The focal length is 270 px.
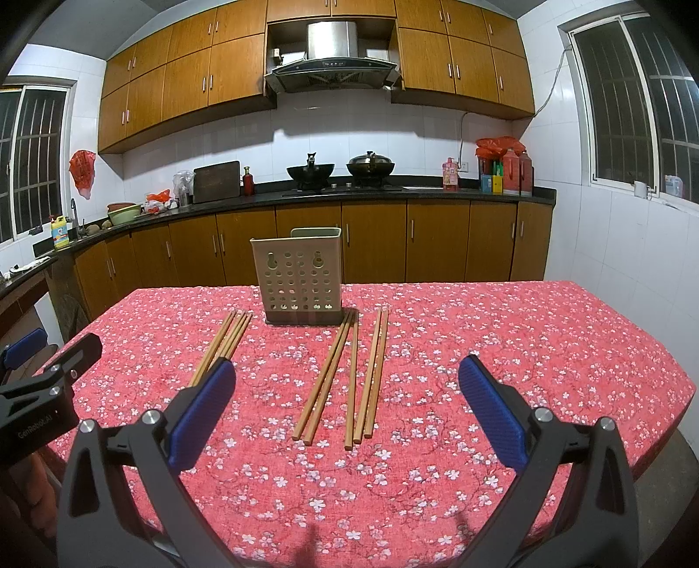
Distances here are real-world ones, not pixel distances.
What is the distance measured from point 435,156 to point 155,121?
7.244 ft

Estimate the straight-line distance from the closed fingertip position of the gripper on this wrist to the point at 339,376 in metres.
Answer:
0.20

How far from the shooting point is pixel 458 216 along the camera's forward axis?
1515mm

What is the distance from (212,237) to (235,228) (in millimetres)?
167

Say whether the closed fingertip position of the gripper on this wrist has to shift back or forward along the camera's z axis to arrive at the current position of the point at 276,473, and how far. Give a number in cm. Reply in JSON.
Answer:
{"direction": "forward", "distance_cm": 5.7}

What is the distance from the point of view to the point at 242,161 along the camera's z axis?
6.022 feet

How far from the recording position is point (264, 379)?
304 millimetres

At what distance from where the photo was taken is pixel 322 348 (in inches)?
14.45

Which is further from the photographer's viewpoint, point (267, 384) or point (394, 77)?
point (394, 77)

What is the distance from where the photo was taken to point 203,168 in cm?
177.7

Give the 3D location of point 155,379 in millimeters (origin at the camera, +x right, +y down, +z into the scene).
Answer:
(-264, 129, 282)

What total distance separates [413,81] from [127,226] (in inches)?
86.22

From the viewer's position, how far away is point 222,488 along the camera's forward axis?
0.533 feet

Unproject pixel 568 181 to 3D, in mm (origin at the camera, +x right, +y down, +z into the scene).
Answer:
(1526, -716, 1291)

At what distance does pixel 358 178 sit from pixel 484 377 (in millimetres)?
1749

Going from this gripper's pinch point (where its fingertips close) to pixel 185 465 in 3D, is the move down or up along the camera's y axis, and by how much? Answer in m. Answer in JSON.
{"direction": "down", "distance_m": 0.017}

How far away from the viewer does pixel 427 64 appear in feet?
4.28

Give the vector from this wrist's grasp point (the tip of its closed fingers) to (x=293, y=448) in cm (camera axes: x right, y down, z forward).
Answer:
(-5.2, 11.6, 8.4)

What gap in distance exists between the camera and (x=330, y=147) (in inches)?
72.57

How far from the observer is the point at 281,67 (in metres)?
1.23

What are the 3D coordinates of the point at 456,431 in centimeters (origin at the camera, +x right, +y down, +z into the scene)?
(10.7, 14.5, 22.0)

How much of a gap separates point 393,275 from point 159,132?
2175 mm

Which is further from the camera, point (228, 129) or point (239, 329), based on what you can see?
point (228, 129)

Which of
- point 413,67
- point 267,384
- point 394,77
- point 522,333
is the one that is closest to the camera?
point 267,384

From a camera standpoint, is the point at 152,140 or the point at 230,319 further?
the point at 152,140

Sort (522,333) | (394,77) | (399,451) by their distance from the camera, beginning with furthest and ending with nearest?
1. (394,77)
2. (522,333)
3. (399,451)

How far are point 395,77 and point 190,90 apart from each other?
4.735 ft
